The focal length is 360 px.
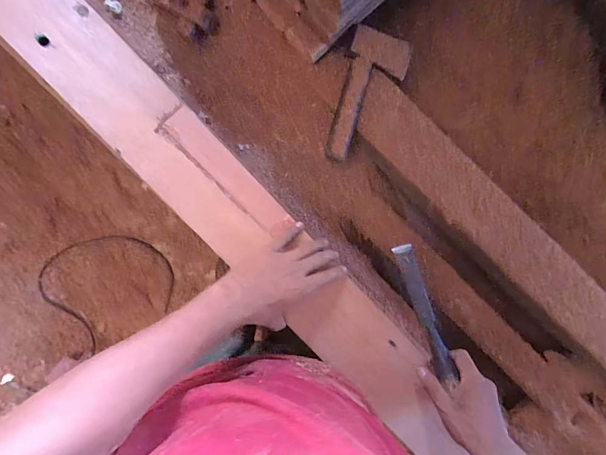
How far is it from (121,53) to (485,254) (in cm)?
68.6

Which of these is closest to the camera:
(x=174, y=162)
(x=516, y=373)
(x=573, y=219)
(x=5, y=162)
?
(x=174, y=162)

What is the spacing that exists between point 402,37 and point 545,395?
2.558ft

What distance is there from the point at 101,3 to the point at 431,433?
35.75 inches

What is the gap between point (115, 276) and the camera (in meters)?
1.39

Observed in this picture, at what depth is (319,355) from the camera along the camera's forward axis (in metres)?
0.52

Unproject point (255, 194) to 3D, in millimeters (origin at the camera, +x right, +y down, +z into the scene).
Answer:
(-65, -46, 519)

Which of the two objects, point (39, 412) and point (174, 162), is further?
point (174, 162)

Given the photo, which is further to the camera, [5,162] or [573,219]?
[5,162]

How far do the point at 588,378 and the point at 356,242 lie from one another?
0.56 meters

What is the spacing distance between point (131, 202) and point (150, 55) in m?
0.85

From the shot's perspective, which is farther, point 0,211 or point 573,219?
point 0,211

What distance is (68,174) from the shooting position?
1.40 metres

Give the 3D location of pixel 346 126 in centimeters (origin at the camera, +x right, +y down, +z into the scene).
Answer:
(7.7, -17.7, 63.2)

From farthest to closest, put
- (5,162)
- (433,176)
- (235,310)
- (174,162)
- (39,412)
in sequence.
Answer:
1. (5,162)
2. (433,176)
3. (174,162)
4. (235,310)
5. (39,412)

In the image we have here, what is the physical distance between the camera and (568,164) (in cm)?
87.7

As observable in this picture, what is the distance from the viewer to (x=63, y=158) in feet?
4.58

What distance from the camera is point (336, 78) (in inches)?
26.30

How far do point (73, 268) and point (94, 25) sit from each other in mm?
1093

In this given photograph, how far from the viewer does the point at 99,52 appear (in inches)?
20.38

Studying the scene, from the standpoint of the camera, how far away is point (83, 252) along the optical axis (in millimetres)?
1383

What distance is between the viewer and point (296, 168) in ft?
2.36

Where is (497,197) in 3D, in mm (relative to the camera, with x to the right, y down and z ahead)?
(373, -58, 676)
